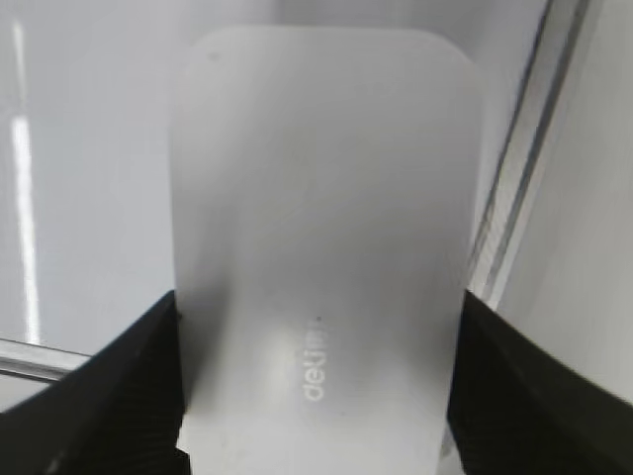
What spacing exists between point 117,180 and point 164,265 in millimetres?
44

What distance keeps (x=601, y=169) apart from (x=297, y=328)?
0.162 meters

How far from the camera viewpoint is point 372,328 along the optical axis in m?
0.111

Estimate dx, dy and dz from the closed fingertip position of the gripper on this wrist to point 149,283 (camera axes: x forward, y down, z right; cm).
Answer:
(11.0, 0.5, -7.9)

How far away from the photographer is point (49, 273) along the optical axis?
9.14 inches

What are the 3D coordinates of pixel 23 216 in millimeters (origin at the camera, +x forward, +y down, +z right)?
(221, -2, -133)

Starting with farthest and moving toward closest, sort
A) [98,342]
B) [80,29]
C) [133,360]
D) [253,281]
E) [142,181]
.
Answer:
[98,342]
[142,181]
[80,29]
[253,281]
[133,360]

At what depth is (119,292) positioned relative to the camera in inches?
9.22

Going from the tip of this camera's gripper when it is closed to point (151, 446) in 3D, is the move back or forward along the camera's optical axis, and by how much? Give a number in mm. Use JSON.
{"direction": "back", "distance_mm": 32}

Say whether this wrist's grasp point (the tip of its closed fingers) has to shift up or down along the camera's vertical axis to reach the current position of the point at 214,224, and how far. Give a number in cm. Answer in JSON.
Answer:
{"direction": "up", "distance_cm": 2.4}

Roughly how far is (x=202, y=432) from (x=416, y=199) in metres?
0.074

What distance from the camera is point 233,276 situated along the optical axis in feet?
0.349

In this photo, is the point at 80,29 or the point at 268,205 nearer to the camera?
the point at 268,205

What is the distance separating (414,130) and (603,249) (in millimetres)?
162

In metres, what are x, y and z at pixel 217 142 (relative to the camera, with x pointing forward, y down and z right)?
(0.099, -0.016, -0.021)

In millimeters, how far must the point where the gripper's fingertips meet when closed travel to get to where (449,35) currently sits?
121

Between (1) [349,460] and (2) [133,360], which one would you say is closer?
(2) [133,360]

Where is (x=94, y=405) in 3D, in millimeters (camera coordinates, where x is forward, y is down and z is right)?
(72, 27, -33)

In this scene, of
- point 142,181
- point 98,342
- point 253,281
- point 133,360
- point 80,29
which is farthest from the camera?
point 98,342

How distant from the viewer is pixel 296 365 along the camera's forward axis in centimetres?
11.2

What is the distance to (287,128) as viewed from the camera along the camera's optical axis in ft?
0.326

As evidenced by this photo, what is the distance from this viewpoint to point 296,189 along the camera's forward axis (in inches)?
4.04

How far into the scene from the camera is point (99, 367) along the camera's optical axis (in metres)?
0.083

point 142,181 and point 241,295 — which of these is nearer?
point 241,295

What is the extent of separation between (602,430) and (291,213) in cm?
6.5

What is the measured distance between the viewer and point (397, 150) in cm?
10.2
